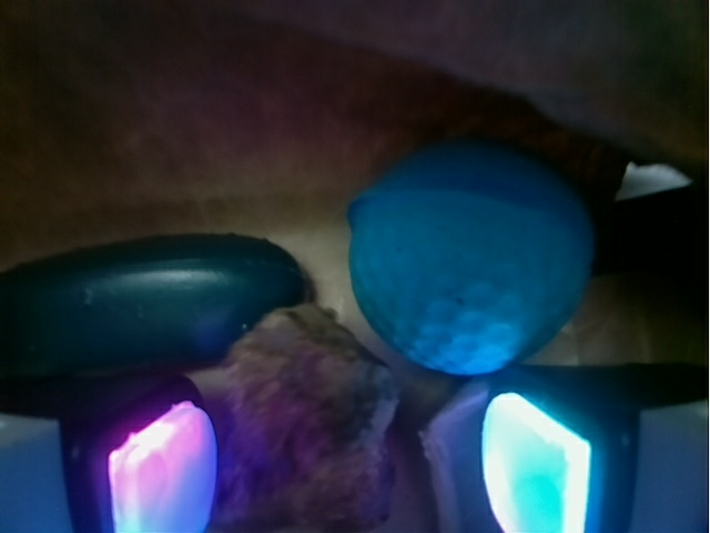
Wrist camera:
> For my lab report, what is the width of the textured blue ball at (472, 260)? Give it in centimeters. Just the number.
3.6
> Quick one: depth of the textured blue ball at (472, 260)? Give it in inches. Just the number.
2.0
